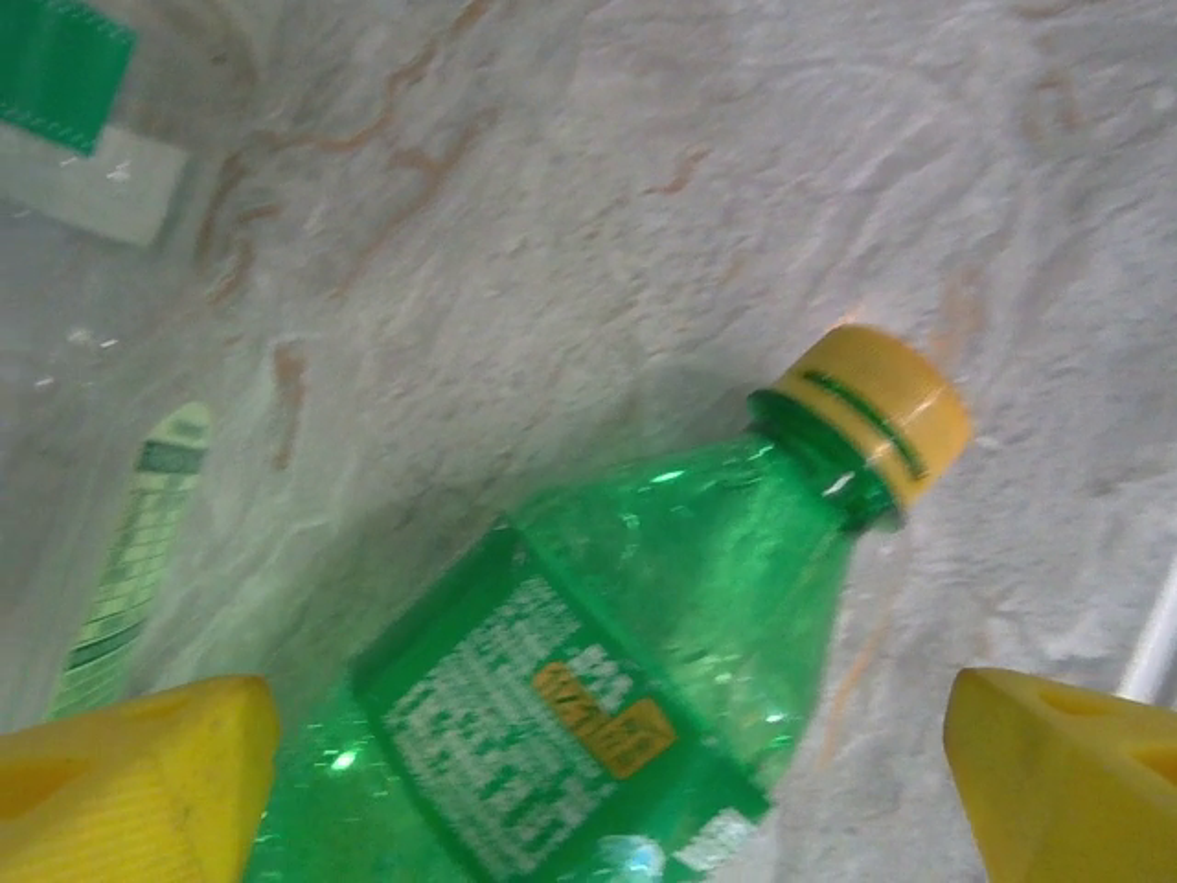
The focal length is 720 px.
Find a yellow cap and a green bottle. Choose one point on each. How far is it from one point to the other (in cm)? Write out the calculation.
Yellow cap: pixel (859, 378), depth ≈ 11.3 cm
Green bottle: pixel (585, 709), depth ≈ 9.7 cm
Difference in the image plane ≈ 6.3 cm
Depth difference = 11.3 − 9.7 = 1.6 cm
Distance = √(difference in the image plane² + depth difference²) = √(6.3² + 1.6²) = 6.5 cm
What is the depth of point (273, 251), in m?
0.133
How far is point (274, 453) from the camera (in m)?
0.134
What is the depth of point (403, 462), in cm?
13.8
